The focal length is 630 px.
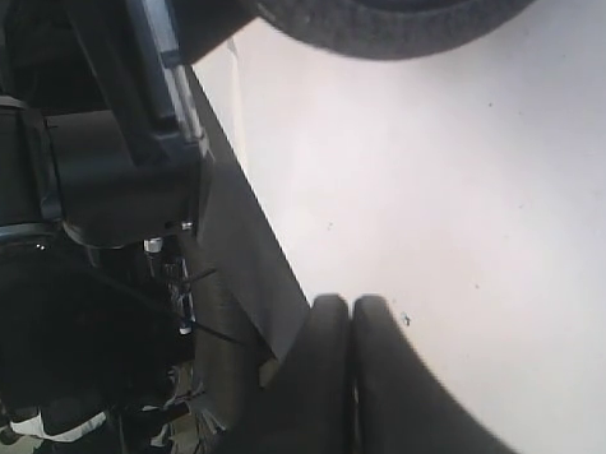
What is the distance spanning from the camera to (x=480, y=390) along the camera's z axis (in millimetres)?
193

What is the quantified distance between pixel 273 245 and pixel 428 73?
0.578ft

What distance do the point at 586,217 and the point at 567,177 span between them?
11 mm

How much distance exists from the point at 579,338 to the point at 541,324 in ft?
0.041

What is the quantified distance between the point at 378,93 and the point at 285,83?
0.087m

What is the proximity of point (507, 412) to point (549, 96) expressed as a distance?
0.300 ft

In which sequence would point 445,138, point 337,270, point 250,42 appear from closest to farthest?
1. point 445,138
2. point 337,270
3. point 250,42

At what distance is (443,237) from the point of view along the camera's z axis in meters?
0.199

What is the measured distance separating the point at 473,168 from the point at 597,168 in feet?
0.144

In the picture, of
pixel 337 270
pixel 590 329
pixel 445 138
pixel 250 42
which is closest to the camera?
pixel 590 329

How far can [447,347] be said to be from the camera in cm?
20.6

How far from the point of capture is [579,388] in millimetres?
155

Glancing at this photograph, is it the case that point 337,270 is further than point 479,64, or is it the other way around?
point 337,270

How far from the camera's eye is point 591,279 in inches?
5.77

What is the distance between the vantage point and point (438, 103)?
0.190 meters

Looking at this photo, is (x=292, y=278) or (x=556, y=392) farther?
(x=292, y=278)

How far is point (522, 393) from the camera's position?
17.5 centimetres

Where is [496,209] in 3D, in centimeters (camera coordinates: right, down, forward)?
(5.4, -0.5, 17.3)

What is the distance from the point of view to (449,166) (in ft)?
0.623

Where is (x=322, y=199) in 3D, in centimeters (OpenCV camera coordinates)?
(0.9, -1.2, 27.9)

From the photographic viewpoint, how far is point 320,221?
28.3 centimetres

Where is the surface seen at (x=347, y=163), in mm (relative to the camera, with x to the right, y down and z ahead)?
(18, -26, 252)

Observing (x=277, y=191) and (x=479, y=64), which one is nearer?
(x=479, y=64)
